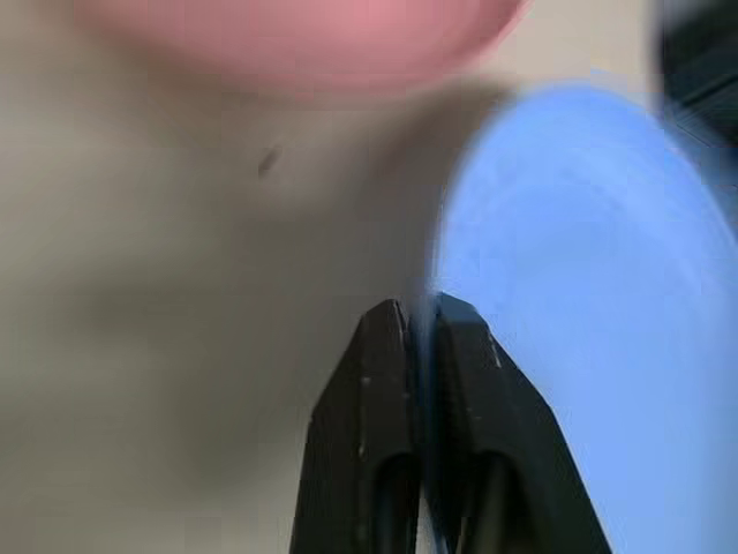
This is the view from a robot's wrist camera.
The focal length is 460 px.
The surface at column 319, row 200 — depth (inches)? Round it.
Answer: 6 in
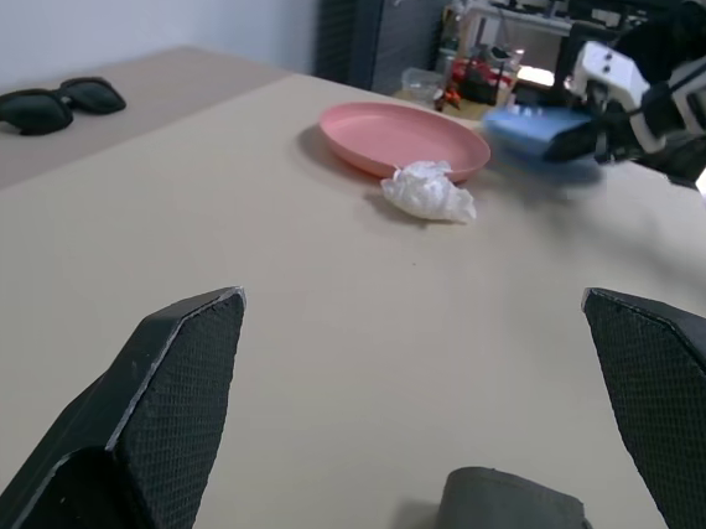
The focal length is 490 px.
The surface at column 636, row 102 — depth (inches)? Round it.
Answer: 17 in
